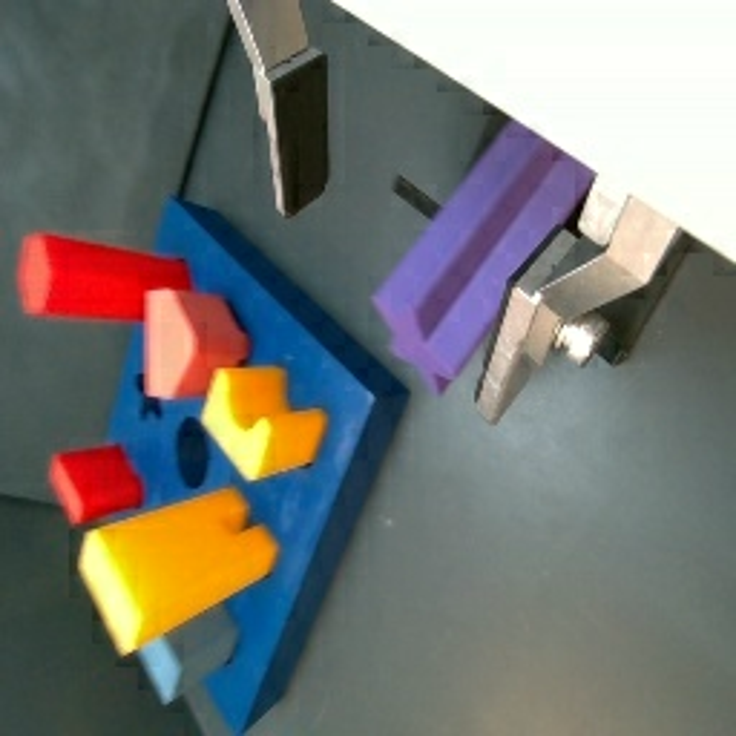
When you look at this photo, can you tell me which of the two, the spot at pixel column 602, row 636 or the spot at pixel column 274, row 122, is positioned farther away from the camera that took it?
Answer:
the spot at pixel column 602, row 636
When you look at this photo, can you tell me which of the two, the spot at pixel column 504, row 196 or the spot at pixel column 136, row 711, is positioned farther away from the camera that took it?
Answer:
the spot at pixel column 136, row 711
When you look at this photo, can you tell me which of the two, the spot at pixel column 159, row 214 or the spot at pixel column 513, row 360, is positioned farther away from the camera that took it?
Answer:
the spot at pixel column 159, row 214
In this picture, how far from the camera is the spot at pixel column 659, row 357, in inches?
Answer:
9.1 inches
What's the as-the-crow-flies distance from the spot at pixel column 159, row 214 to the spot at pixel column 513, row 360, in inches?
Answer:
15.9 inches
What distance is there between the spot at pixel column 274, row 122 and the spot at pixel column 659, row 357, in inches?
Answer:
8.4 inches
